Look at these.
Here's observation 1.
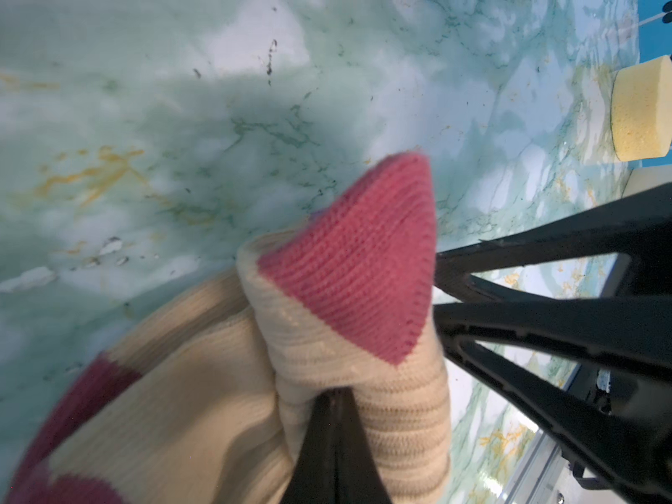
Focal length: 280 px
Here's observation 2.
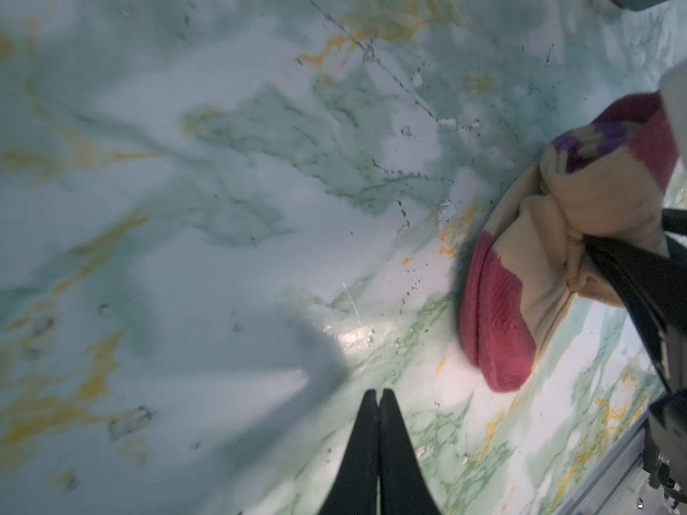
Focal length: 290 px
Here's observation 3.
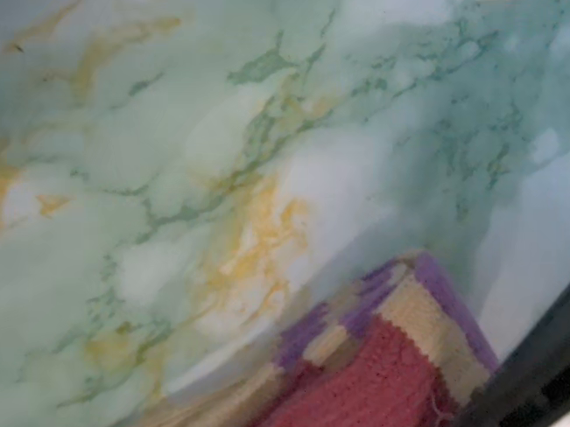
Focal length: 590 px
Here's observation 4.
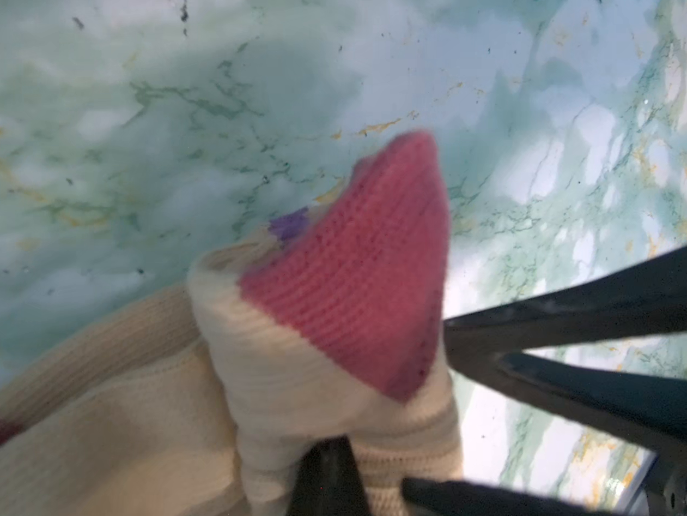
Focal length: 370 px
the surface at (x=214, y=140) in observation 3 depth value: 142 mm
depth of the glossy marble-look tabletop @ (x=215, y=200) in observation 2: 86 mm
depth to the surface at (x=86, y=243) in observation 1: 72 mm
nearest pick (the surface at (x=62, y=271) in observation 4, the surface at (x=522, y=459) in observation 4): the surface at (x=62, y=271) in observation 4
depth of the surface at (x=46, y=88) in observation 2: 69 mm
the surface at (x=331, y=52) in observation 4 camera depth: 112 mm
